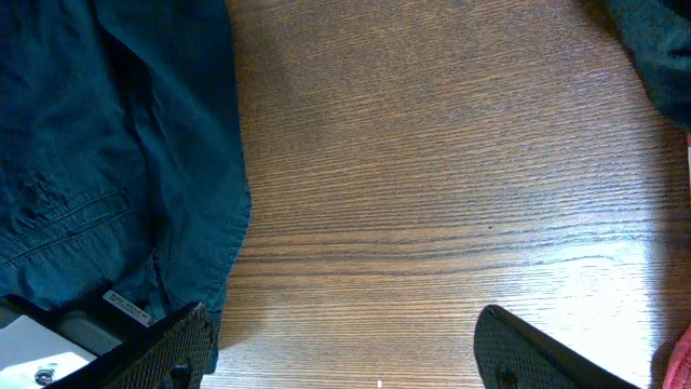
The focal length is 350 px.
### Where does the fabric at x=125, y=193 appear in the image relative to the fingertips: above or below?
In the image, the fabric at x=125, y=193 is above the fingertips.

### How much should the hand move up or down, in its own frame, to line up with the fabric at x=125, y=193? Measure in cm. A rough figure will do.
Go 3 cm down.

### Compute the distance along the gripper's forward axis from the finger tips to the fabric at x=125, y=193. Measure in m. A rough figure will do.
Still 0.15 m.

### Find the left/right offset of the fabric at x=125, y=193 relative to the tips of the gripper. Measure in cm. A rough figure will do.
About 15 cm to the left, I think.

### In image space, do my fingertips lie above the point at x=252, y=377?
Yes.

